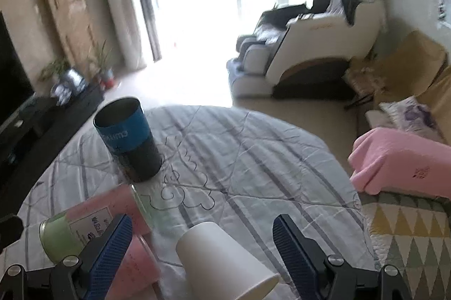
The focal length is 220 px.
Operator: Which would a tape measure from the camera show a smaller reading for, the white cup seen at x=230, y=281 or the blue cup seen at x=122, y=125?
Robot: The white cup.
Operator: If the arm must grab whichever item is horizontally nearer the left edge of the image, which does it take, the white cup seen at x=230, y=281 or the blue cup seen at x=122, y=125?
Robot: The blue cup.
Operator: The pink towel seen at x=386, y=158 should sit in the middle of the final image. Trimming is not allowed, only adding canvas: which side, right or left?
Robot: Right.
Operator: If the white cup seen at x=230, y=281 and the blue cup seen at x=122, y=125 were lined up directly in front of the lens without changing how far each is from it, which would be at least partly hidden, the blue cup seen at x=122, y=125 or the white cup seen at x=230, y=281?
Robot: The blue cup.
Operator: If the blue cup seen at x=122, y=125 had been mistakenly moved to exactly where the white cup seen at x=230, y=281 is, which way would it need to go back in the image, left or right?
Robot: Left.
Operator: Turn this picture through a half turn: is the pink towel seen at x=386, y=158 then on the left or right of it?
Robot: Left.
